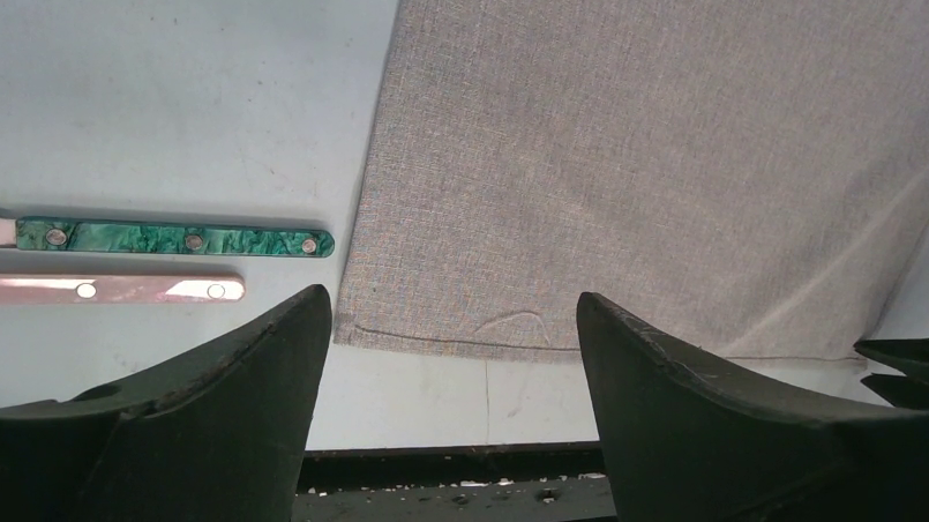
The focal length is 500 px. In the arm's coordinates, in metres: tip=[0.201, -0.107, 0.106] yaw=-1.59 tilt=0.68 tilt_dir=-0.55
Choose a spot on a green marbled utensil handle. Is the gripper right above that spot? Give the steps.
Green marbled utensil handle: at (46, 233)
Going straight down, the gripper lands at: (372, 225)
Error right in the image: about -0.125 m
Error up in the image: about 0.012 m
Image right, in the arm's axes = (cos(yaw), sin(yaw)) = (cos(-1.59), sin(-1.59)) = (-0.019, -1.000)
Image up, in the arm's axes = (-sin(yaw), cos(yaw)) = (1.000, -0.019)
Move = error right * image right + error up * image up = -0.125 * (-0.019, -1.000) + 0.012 * (1.000, -0.019) = (0.014, 0.125) m
Goal = tip + move = (0.201, -0.107) + (0.014, 0.125) = (0.215, 0.018) m
Distance to move = sqrt(0.014^2 + 0.125^2) = 0.126 m
Lined up (within 0.02 m)? 0.126 >= 0.02, so no
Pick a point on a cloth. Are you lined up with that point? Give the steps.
Cloth: at (658, 135)
Going straight down, the gripper lands at: (372, 225)
Error right in the image: about 0.169 m
Error up in the image: about 0.035 m
Image right, in the arm's axes = (cos(yaw), sin(yaw)) = (cos(-1.59), sin(-1.59)) = (-0.019, -1.000)
Image up, in the arm's axes = (-sin(yaw), cos(yaw)) = (1.000, -0.019)
Move = error right * image right + error up * image up = 0.169 * (-0.019, -1.000) + 0.035 * (1.000, -0.019) = (0.032, -0.170) m
Goal = tip + move = (0.201, -0.107) + (0.032, -0.170) = (0.233, -0.277) m
Distance to move = sqrt(0.032^2 + (-0.170)^2) = 0.173 m
Lined up (within 0.02 m)? 0.173 >= 0.02, so no
